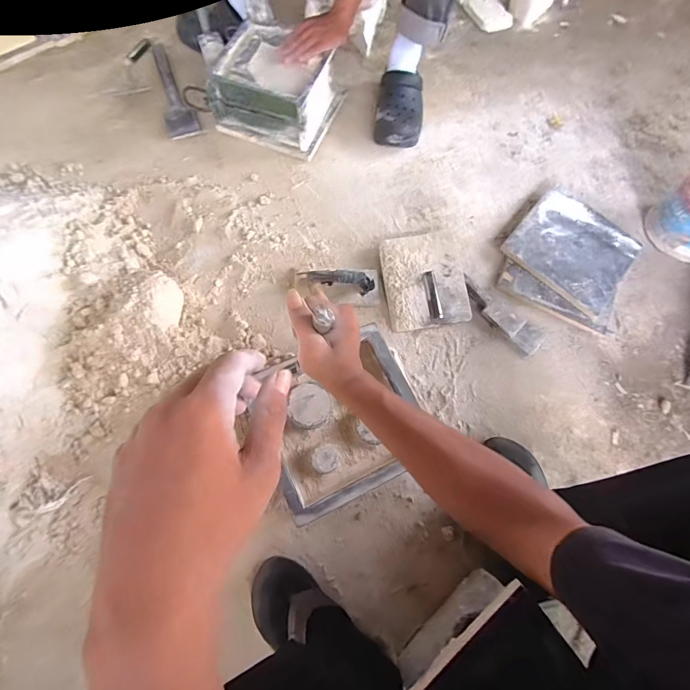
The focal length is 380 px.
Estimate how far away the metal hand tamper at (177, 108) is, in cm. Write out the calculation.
Edges: (154, 41), (186, 137)
Actual size: about 25.7 cm
Apparent size = sqrt((186 - 154)^2 + (137 - 41)^2) = 101 px
Distance = focal length * actual size / apparent size = 380 * 25.7 / 101 = 96.7 cm
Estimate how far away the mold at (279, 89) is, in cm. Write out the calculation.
Edges: (217, 59), (332, 120)
Actual size: about 30.5 cm
Apparent size = sqrt((332 - 217)^2 + (120 - 59)^2) = 130 px
Distance = focal length * actual size / apparent size = 380 * 30.5 / 130 = 89.2 cm
